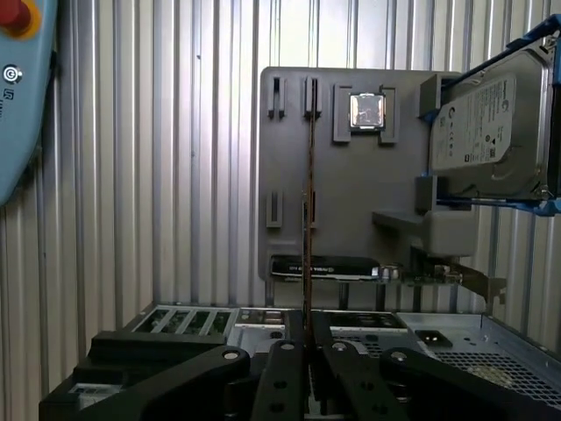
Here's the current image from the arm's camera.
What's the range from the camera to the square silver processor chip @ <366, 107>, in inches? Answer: 13.1 inches
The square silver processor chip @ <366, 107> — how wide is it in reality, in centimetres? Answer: 3.3 centimetres
